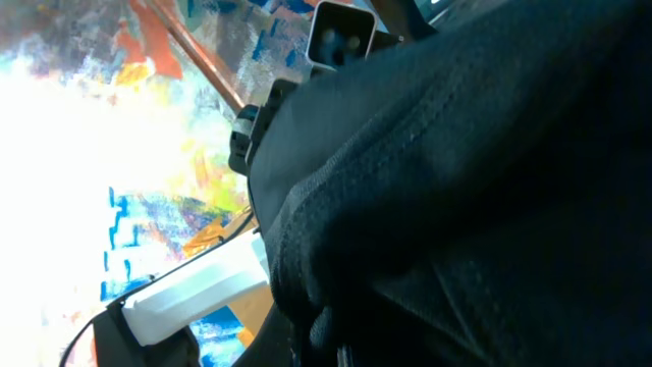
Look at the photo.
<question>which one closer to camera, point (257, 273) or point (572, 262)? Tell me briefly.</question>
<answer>Closer: point (572, 262)</answer>
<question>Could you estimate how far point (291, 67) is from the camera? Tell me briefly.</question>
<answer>Close to 104.8 centimetres.</answer>
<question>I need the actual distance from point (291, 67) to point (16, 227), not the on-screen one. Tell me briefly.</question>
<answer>~96.7 centimetres</answer>
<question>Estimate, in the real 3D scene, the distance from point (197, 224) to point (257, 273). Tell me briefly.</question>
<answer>They're about 73.2 centimetres apart.</answer>
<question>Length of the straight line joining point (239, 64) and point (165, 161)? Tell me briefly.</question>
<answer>approx 38.2 centimetres</answer>
